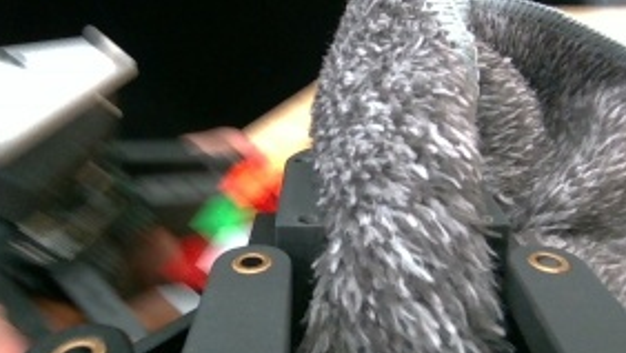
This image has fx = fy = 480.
**The fuzzy grey cloth seen at (440,214) further away than the surface at (34,58)? Answer in JSON.**
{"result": false}

**In this image, is the surface at (389,61) over 15 centimetres away from the camera? Answer in JSON.**
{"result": false}

**how far behind the surface at (356,116), depth-wise, is the surface at (154,263)? Answer in cm. Answer in JSON.**
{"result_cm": 13.2}

**If I'm looking through this camera, how far away is the surface at (438,127)? Answer in cm. Answer in JSON.**
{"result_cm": 7.6}

**Tell me the distance between the camera and the surface at (325,305). Answer in cm. Answer in JSON.**
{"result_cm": 7.1}

**i need the depth for the surface at (418,278)
Answer in cm. Answer in JSON.**
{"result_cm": 6.6}

